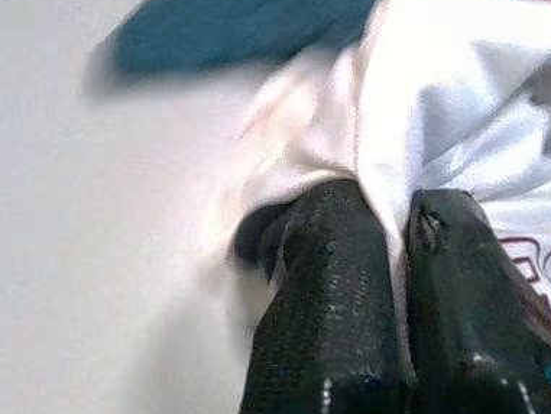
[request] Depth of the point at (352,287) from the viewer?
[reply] about 2.5 inches
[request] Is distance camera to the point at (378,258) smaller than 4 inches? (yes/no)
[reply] yes
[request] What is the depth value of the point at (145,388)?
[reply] about 9.9 inches
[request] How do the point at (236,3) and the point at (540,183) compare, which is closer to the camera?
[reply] the point at (540,183)
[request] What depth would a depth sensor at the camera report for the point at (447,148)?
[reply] about 4.1 inches
